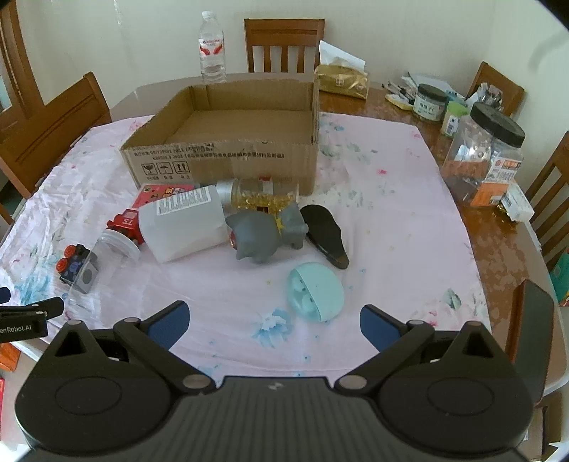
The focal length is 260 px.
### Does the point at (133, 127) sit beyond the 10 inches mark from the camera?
yes

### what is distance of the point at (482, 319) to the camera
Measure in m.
0.219 metres

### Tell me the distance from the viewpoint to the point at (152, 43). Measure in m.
1.032 metres

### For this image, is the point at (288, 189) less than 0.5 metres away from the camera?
yes

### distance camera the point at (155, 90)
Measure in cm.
64.0 centimetres

